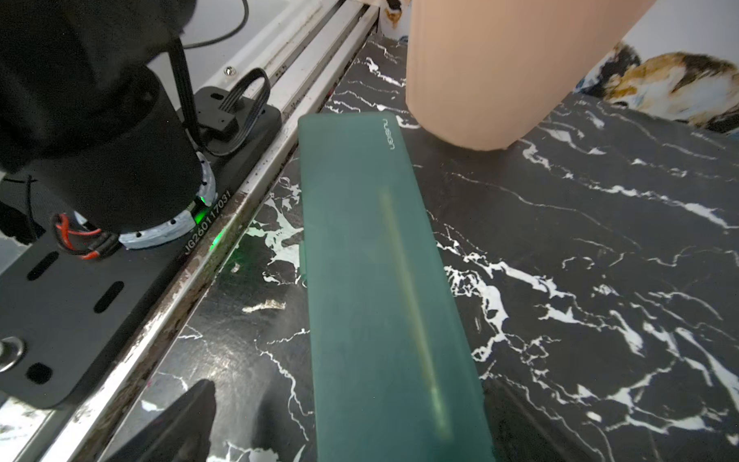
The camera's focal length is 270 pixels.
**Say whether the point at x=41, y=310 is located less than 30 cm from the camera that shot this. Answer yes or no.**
yes

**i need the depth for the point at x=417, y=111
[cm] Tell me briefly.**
It's roughly 21.9 cm from the lens.

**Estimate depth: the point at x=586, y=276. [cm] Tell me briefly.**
Estimated at 17.7 cm.

